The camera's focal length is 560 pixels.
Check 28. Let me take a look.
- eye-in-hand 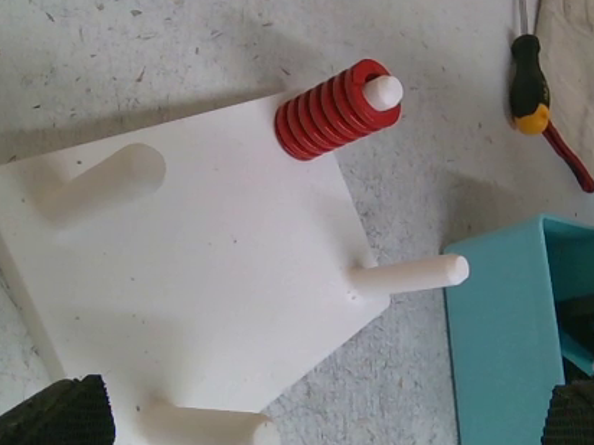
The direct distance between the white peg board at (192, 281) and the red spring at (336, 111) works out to 9 centimetres.
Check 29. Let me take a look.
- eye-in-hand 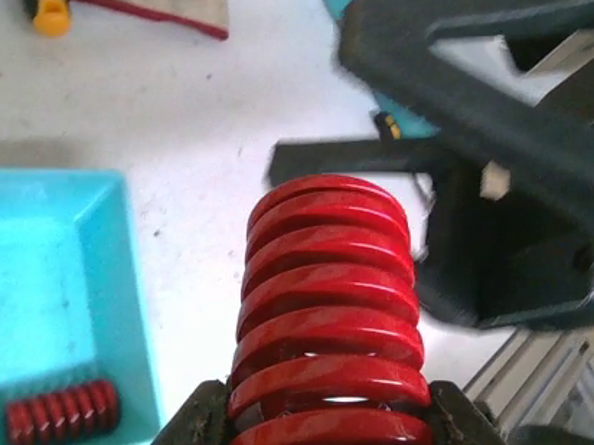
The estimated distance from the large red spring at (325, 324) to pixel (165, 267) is 32 centimetres.
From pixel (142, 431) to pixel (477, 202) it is 22 centimetres.
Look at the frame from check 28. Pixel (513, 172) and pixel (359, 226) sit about 22 centimetres from each other.
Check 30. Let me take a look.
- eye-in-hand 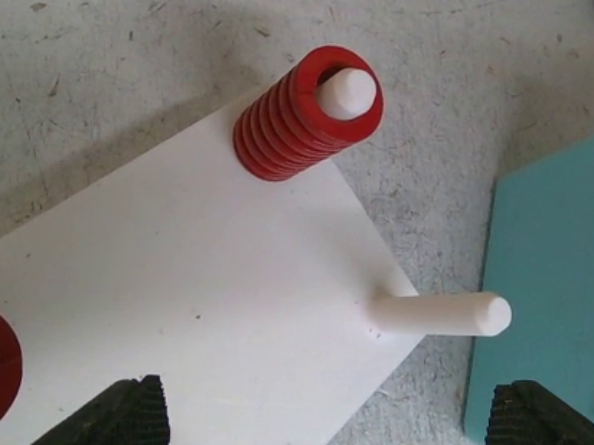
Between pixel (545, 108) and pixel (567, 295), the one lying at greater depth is pixel (545, 108).
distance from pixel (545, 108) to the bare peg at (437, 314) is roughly 18 centimetres
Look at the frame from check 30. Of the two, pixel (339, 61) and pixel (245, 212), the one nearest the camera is pixel (339, 61).
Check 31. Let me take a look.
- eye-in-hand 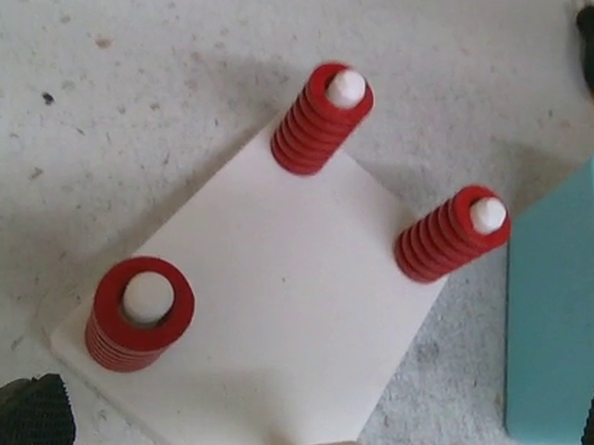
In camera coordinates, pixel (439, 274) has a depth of 26 centimetres.
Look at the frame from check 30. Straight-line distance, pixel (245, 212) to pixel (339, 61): 7 centimetres.
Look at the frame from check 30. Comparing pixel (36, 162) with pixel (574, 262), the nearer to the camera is pixel (36, 162).
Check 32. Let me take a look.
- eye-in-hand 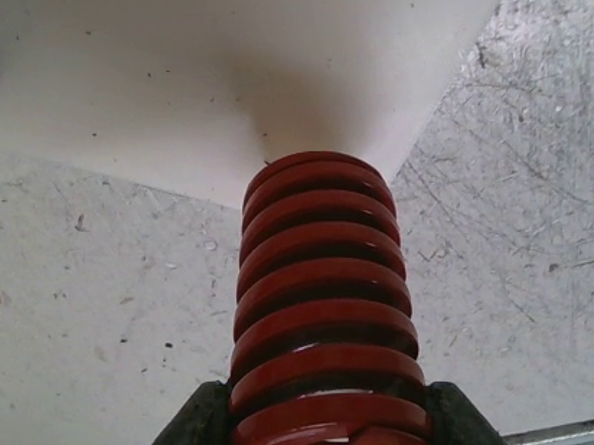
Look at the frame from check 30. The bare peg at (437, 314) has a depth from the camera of 18 centimetres.
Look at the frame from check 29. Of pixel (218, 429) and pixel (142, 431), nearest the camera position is pixel (218, 429).
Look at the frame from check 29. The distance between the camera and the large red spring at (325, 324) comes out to 8 centimetres.
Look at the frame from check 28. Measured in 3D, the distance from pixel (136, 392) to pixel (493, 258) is 21 centimetres.
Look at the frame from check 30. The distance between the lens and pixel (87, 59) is 20 centimetres.
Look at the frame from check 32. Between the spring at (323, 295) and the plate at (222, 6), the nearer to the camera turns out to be the spring.
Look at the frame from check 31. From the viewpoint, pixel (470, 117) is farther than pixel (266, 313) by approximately 12 centimetres.
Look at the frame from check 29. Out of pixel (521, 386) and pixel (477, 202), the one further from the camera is pixel (521, 386).
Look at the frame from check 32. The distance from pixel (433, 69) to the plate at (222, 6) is 5 centimetres.
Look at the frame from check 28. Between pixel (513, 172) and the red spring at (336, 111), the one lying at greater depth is pixel (513, 172).
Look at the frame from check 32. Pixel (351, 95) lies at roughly 13 centimetres from the camera.
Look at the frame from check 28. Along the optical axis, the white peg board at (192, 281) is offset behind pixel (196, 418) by 4 centimetres.
